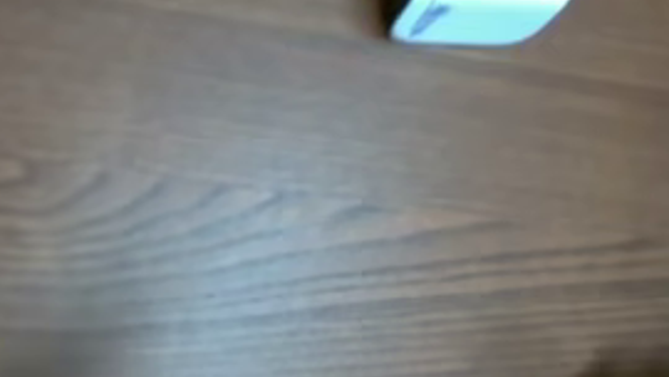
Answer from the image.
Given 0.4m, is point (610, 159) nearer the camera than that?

No.

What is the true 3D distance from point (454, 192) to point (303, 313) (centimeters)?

11.3cm.

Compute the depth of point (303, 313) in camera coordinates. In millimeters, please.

425mm.

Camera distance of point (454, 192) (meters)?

0.466m.

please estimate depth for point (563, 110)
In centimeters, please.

49.8cm.

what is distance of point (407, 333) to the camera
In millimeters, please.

442mm.

